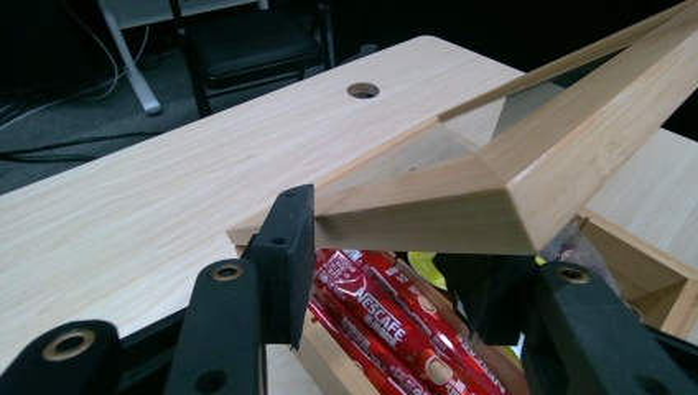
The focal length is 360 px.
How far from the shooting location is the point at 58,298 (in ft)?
0.98

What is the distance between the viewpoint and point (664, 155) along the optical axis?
0.44 m

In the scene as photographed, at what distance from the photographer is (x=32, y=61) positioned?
1.40 metres

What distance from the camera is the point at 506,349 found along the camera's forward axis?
20.1 cm

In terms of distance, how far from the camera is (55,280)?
12.24 inches

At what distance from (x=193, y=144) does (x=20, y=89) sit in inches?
72.05

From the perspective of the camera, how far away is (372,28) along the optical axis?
5.816ft

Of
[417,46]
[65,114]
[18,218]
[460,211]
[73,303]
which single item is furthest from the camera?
[65,114]

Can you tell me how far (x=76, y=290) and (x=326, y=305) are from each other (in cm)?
23.5

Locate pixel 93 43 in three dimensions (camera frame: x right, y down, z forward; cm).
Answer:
(-121.9, -73.4, 168.6)

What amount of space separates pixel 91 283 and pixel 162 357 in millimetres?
313

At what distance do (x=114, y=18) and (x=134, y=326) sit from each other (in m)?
1.83

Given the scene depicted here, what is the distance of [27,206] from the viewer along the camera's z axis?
1.213 ft

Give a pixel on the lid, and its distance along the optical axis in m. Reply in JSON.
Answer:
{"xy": [494, 193], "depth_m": 0.060}

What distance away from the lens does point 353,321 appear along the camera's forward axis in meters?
0.21

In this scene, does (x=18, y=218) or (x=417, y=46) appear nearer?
(x=18, y=218)

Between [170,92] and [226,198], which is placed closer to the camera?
[226,198]

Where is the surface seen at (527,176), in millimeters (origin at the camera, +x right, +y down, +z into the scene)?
(30, -3, 60)
